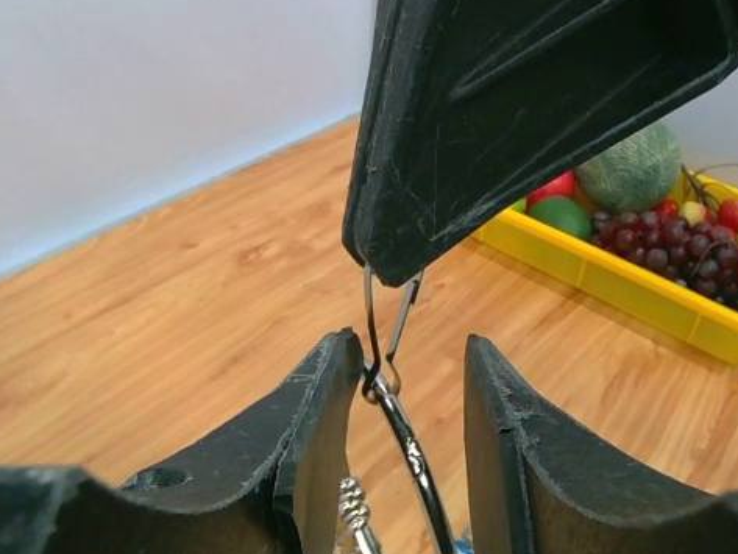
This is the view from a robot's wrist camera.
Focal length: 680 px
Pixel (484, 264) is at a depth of 74.6 cm.
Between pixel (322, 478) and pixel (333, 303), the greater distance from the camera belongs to pixel (333, 303).
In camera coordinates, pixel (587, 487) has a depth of 7.1 cm.
